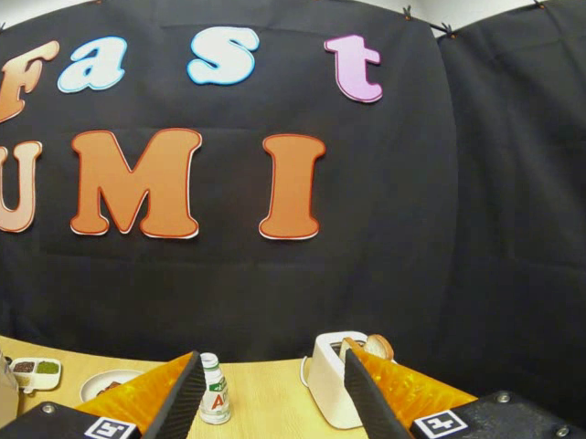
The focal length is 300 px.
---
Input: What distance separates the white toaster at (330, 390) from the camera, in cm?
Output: 46.4 centimetres
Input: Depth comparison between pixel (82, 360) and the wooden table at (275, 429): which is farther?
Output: Pixel (82, 360)
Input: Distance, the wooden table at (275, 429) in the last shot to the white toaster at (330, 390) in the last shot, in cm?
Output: 14.3 centimetres
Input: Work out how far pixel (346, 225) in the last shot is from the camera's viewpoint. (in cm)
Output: 81.2 centimetres
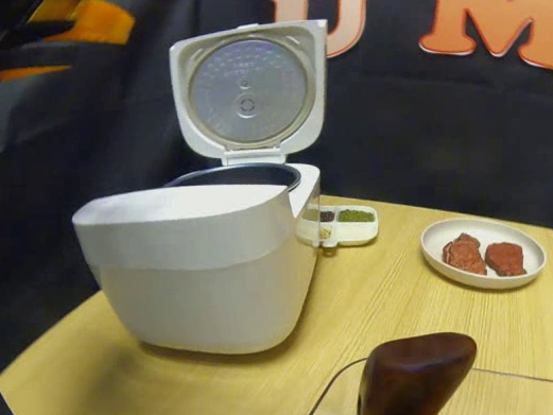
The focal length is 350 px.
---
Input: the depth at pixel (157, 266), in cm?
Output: 27.8 centimetres
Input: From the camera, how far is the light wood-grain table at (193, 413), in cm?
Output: 26.5 centimetres
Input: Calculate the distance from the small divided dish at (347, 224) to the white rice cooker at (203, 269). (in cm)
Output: 41.0 centimetres
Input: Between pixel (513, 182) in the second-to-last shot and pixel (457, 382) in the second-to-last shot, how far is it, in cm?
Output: 70.9 centimetres
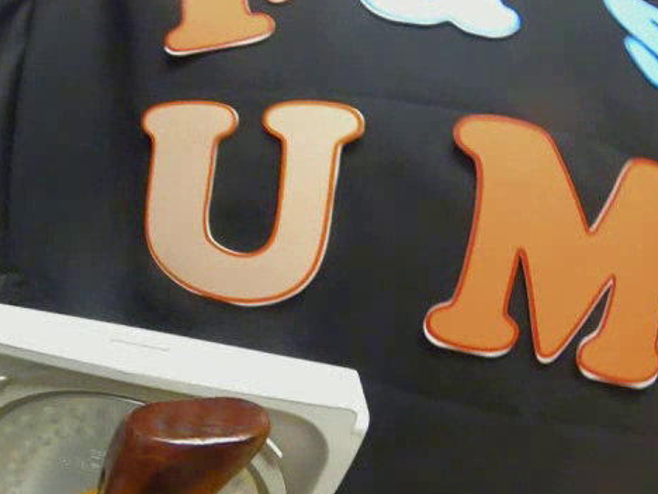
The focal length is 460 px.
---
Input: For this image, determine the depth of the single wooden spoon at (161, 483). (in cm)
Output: 6.7 centimetres
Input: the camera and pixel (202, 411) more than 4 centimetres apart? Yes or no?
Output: Yes
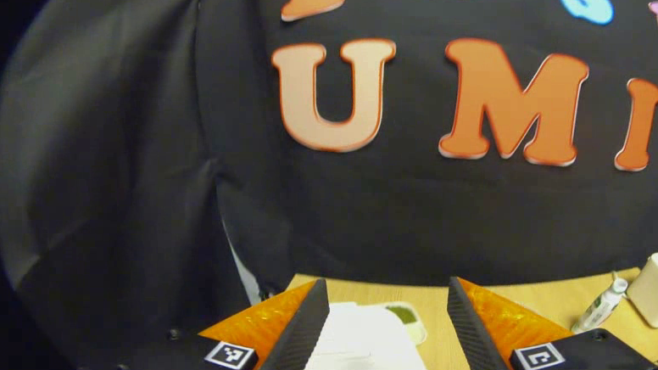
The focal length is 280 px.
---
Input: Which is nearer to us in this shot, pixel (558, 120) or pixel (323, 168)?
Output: Pixel (558, 120)
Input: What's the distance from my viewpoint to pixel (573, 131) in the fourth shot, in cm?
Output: 43.6 centimetres
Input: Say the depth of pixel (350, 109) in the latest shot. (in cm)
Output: 63.9 centimetres
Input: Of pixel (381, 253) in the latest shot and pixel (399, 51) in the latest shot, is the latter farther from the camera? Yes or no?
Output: No
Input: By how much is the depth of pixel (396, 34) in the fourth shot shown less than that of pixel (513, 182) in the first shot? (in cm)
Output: 11.4 centimetres
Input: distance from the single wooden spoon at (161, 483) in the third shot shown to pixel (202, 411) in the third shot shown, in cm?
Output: 1.7 centimetres
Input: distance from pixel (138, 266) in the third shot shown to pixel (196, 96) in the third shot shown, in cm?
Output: 32.1 centimetres
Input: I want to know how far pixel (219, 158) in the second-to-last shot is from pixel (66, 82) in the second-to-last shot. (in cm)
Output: 40.0 centimetres
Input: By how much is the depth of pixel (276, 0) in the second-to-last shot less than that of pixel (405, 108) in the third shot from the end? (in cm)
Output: 9.7 centimetres
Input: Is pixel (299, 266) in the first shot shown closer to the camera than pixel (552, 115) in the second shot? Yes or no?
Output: No
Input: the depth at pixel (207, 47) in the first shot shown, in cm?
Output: 67.8 centimetres
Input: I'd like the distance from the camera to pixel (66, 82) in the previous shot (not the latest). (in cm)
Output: 70.8 centimetres
